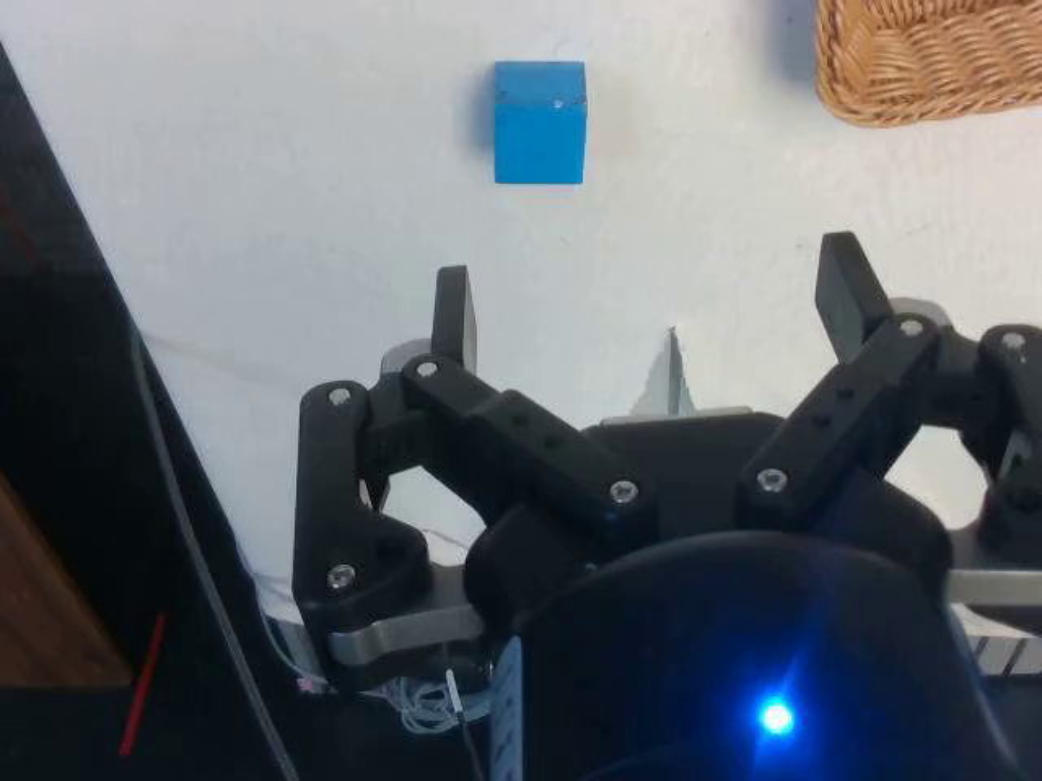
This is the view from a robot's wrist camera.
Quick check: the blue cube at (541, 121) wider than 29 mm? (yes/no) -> yes
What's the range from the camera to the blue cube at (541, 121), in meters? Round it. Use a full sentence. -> Along the camera's viewing axis, the blue cube at (541, 121) is 0.53 m out.
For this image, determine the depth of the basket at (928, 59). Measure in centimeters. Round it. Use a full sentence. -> Along the camera's viewing axis, the basket at (928, 59) is 52 cm out.
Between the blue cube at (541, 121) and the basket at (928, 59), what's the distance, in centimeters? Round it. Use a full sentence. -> distance from the blue cube at (541, 121) to the basket at (928, 59) is roughly 20 cm
